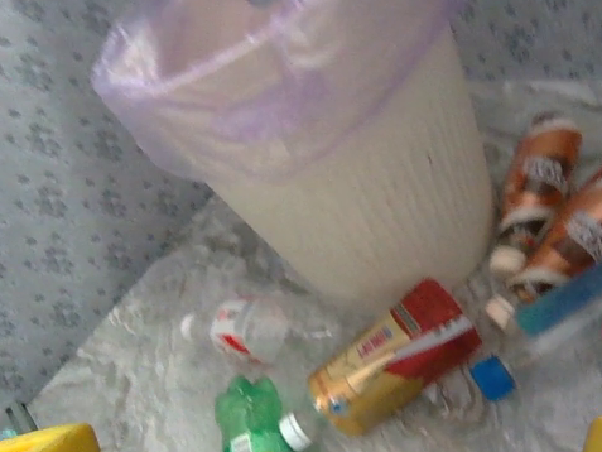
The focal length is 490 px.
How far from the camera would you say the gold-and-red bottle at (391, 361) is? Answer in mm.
~389 millimetres

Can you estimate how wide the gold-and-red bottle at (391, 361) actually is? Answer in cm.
~6.5 centimetres

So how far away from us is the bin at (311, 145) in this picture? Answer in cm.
~31.8 centimetres

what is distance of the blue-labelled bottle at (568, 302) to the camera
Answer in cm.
~36.2 centimetres

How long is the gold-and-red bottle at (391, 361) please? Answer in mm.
~180 millimetres

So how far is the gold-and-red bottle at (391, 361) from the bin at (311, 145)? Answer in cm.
~18.0 centimetres

